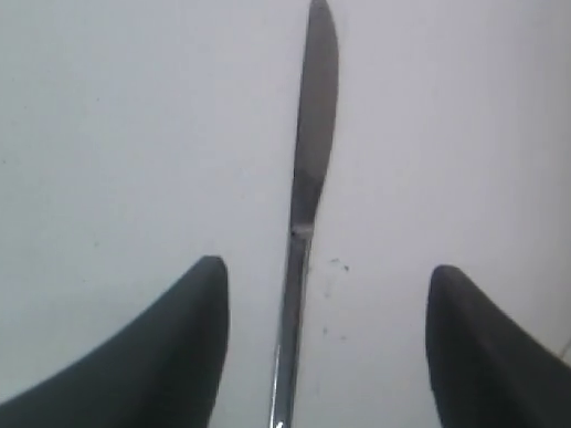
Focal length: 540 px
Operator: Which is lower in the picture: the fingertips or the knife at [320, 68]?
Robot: The fingertips.
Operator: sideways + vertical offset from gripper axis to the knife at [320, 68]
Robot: Left 0.2 inches / up 1.4 inches.
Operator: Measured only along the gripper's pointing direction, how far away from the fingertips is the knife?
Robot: 5.4 inches.
